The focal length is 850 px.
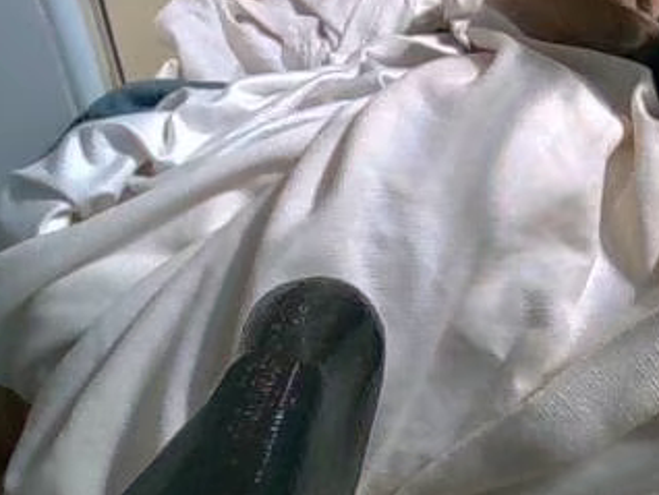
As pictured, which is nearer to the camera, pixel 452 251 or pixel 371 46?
pixel 452 251

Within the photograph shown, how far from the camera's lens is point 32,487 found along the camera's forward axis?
0.251 m

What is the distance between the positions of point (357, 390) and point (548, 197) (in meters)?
0.166

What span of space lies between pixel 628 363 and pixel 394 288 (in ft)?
0.255

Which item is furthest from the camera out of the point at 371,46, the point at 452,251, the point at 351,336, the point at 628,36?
the point at 371,46

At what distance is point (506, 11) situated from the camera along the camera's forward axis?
12.36 inches

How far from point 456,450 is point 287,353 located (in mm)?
176

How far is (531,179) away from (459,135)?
25mm

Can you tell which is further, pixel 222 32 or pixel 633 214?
pixel 222 32

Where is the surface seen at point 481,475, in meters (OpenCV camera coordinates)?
(0.047, 0.070, 0.251)

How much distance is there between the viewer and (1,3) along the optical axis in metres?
0.308

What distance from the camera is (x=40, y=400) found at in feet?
0.852

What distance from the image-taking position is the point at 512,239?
9.47 inches

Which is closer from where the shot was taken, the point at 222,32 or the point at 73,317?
the point at 73,317

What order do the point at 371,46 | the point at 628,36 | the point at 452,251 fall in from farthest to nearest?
the point at 371,46
the point at 628,36
the point at 452,251

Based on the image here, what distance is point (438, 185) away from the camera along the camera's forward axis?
239 millimetres

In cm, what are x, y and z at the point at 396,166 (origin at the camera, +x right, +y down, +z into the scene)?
(2.0, -2.3, 24.0)

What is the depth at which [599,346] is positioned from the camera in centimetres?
24.3

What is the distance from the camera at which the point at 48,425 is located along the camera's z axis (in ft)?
0.834

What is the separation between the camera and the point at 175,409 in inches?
9.25

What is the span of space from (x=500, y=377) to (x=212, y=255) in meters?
0.091

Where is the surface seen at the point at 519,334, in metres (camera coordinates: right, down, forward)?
(0.056, 0.026, 0.240)

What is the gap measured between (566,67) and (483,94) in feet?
0.127
